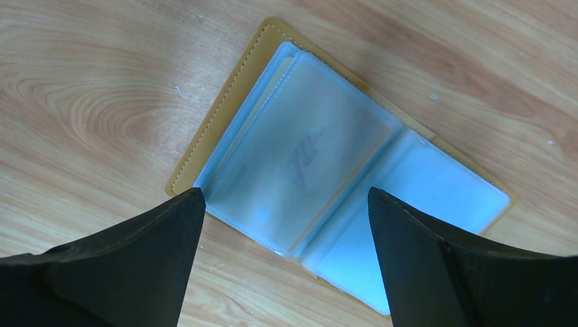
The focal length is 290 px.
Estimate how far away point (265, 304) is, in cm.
18.5
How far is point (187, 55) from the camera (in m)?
0.139
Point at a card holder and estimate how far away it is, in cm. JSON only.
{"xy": [320, 163], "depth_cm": 14.7}
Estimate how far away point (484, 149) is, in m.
0.154
